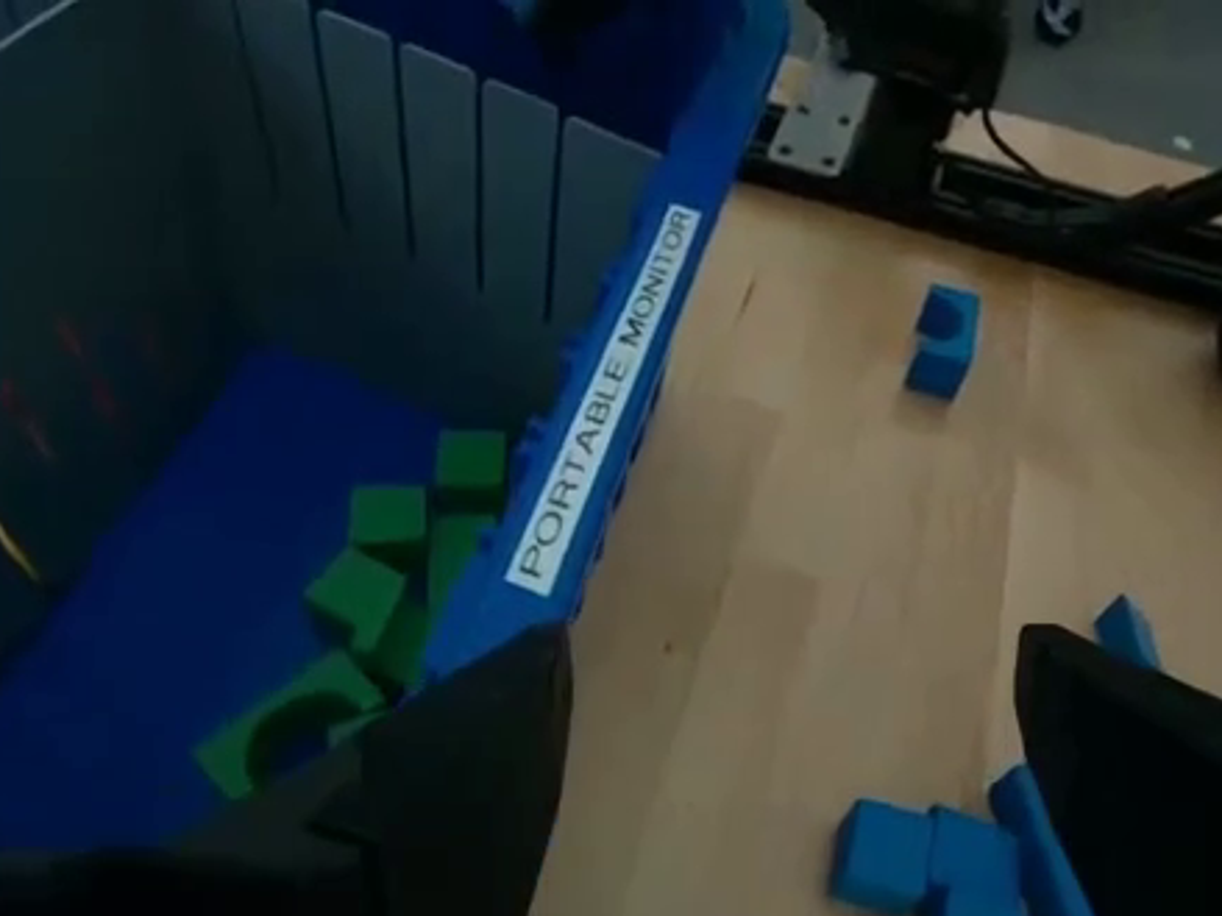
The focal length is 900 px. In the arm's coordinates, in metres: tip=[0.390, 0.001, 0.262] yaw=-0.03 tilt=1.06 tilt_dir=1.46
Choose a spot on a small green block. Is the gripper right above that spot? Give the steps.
Small green block: pixel (354, 594)
Where the gripper would land: below the image
Offset right in the image ≈ -0.128 m
Offset up in the image ≈ 0.149 m
Image right, in the arm's axes = (cos(yaw), sin(yaw)) = (cos(-0.03), sin(-0.03)) = (1.000, -0.030)
Image up, in the arm's axes = (-sin(yaw), cos(yaw)) = (0.030, 1.000)
Move = offset right × image right + offset up × image up = -0.128 × (1.000, -0.030) + 0.149 × (0.030, 1.000) = (-0.124, 0.153) m
New position = tip + move = (0.390, 0.001) + (-0.124, 0.153) = (0.266, 0.154) m
Length of the move = √((-0.124)² + 0.153²) = 0.197 m
Lined up (within 0.02 m)? 0.197 ≥ 0.02, so no
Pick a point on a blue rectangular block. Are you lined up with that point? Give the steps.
Blue rectangular block: pixel (886, 833)
Where the gripper would land: below the image
Offset right in the image ≈ 0.082 m
Offset up in the image ≈ 0.068 m
Image right, in the arm's axes = (cos(yaw), sin(yaw)) = (cos(-0.03), sin(-0.03)) = (1.000, -0.030)
Image up, in the arm's axes = (-sin(yaw), cos(yaw)) = (0.030, 1.000)
Move = offset right × image right + offset up × image up = 0.082 × (1.000, -0.030) + 0.068 × (0.030, 1.000) = (0.084, 0.066) m
New position = tip + move = (0.390, 0.001) + (0.084, 0.066) = (0.474, 0.067) m
Length of the move = √(0.084² + 0.066²) = 0.107 m
Lined up (within 0.02 m)? 0.107 ≥ 0.02, so no
